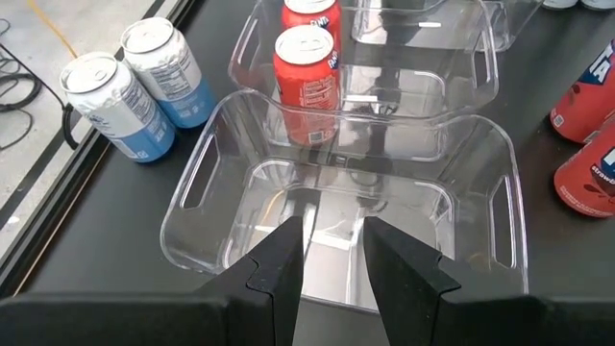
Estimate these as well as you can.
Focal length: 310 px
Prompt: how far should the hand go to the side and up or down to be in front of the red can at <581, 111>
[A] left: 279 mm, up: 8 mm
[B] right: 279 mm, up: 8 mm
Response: B

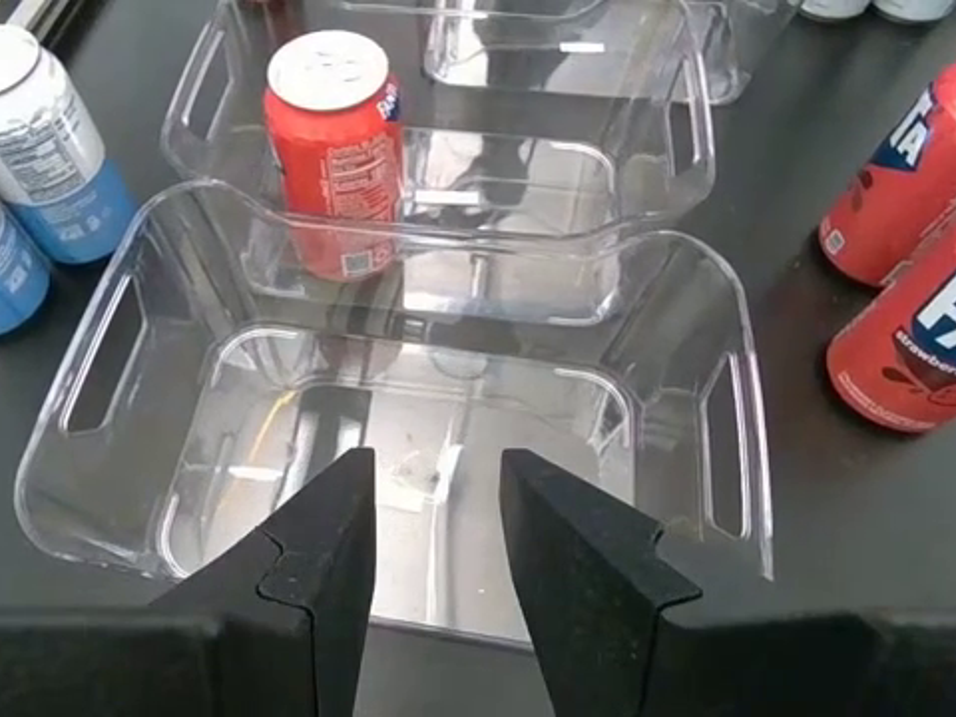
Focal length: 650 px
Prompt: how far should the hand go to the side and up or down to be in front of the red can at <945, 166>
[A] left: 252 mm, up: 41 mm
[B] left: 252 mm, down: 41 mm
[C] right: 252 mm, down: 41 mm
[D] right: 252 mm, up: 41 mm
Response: D

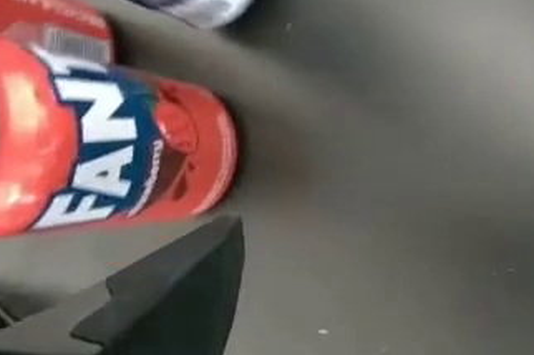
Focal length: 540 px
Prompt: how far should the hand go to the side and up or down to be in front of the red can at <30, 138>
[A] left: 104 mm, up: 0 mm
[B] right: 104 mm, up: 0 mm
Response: A

